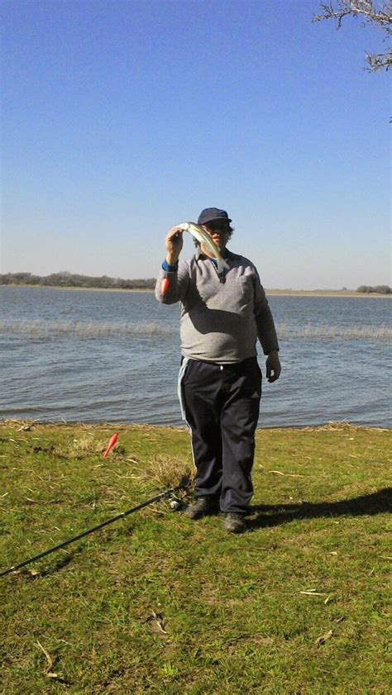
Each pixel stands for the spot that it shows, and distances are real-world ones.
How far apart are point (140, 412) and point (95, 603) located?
35.1 ft

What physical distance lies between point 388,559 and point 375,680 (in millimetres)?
1420

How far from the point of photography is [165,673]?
3.13 meters

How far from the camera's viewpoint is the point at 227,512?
16.4 ft

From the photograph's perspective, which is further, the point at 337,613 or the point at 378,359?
the point at 378,359

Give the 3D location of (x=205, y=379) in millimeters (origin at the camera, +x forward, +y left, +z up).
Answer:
(5055, -73, -248)

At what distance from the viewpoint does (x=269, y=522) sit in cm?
518

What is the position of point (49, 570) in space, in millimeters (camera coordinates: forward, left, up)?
(4117, 919, -1399)

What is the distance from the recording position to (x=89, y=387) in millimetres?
17359

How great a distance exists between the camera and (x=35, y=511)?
5066 millimetres

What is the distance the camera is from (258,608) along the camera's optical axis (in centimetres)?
374

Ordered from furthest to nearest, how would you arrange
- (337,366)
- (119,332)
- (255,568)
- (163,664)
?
(119,332) > (337,366) > (255,568) > (163,664)

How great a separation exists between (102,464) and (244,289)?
252 centimetres

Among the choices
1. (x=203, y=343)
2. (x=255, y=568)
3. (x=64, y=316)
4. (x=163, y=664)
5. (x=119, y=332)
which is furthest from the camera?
(x=64, y=316)

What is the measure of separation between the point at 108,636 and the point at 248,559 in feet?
4.17

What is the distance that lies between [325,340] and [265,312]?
3163cm

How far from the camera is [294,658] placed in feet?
10.8

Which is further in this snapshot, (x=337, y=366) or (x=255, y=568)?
(x=337, y=366)

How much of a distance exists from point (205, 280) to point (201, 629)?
2.48 metres

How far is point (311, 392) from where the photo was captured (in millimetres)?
17641

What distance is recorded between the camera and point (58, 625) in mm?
3500

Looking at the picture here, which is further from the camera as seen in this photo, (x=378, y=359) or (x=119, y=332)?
(x=119, y=332)

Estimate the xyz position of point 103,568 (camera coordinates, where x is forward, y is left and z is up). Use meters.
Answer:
(4.19, 0.59, -1.41)
